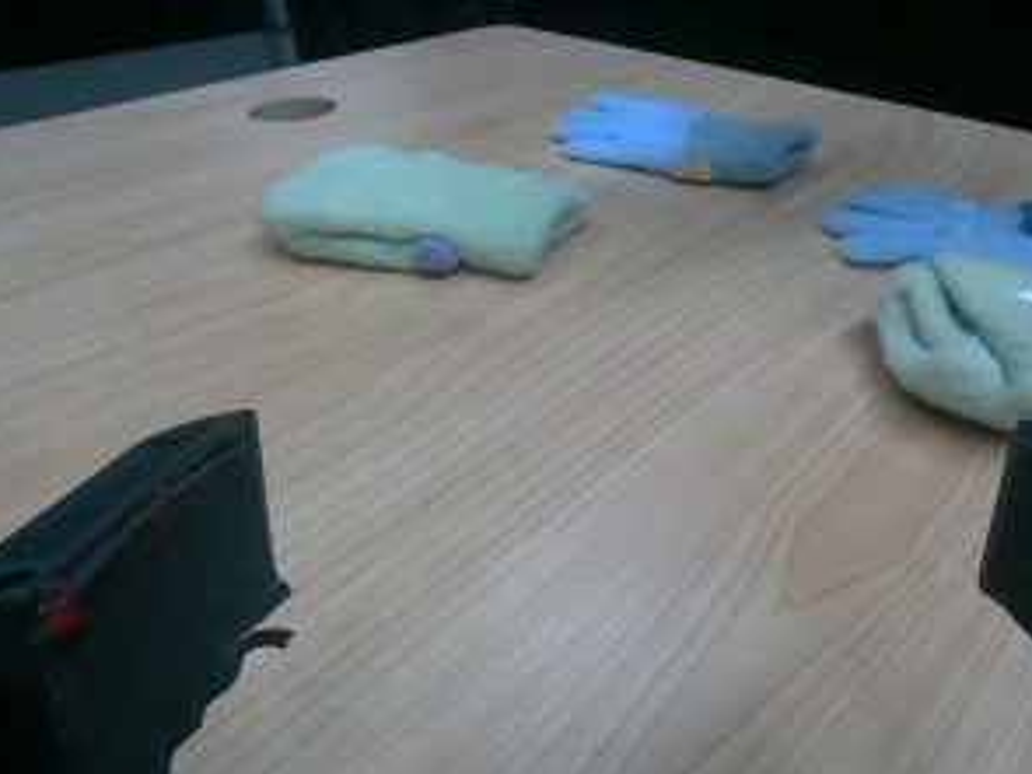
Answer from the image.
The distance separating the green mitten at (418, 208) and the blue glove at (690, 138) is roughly 15cm.
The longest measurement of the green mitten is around 11cm.
